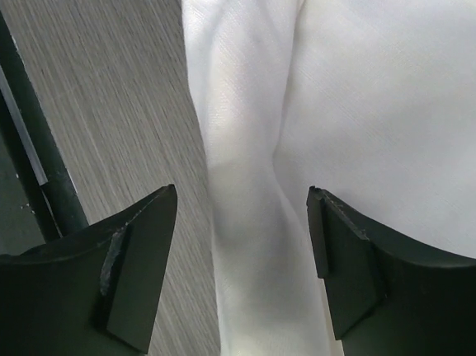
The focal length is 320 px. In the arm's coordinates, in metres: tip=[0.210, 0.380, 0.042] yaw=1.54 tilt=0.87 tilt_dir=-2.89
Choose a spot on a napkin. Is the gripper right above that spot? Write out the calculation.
Napkin: at (247, 232)
Going straight down, the gripper lands at: (249, 192)
Gap right in the image ≈ -0.002 m
Gap up in the image ≈ -0.021 m
Image right, in the arm's axes = (cos(yaw), sin(yaw)) = (cos(1.54), sin(1.54)) = (0.031, 1.000)
Image up, in the arm's axes = (-sin(yaw), cos(yaw)) = (-1.000, 0.031)
Move = gap right · image right + gap up · image up = -0.002 · (0.031, 1.000) + (-0.021) · (-1.000, 0.031) = (0.021, -0.003) m
New position = tip + move = (0.210, 0.380) + (0.021, -0.003) = (0.231, 0.377) m
Length of the move = √(0.021² + (-0.003)²) = 0.021 m
Lined up (within 0.02 m)? 0.021 ≥ 0.02, so no
